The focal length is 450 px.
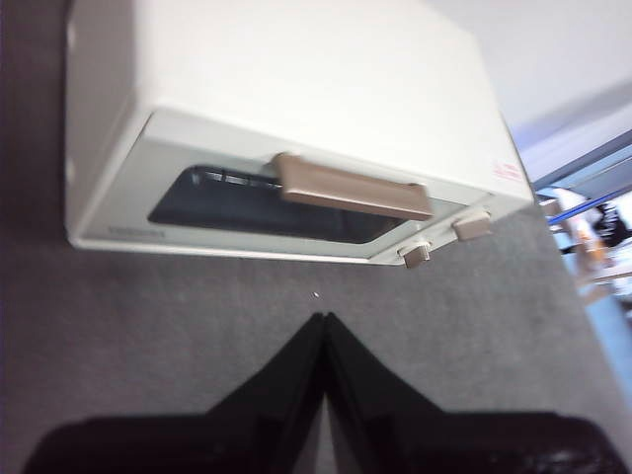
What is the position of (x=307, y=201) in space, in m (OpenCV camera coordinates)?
(-0.010, -0.022, 0.276)

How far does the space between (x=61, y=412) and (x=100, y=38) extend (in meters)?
0.251

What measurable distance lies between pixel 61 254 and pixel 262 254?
0.165m

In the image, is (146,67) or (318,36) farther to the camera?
(318,36)

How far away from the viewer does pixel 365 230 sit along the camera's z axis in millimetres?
433

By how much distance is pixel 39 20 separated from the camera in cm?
41.8

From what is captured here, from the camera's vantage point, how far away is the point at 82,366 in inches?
12.97

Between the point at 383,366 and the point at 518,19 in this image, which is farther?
the point at 518,19

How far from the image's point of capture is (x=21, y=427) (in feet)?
0.966

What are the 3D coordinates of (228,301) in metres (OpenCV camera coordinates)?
(-0.089, 0.060, 0.421)

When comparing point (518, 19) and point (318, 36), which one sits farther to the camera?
point (518, 19)

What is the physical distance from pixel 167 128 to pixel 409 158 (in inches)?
6.73

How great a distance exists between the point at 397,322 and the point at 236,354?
8.68 inches

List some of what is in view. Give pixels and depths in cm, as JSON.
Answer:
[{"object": "oven", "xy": [297, 109], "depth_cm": 27.0}]

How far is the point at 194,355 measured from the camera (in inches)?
15.01

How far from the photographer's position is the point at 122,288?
36.9 cm

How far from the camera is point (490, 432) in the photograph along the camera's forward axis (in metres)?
0.054

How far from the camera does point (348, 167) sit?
294mm
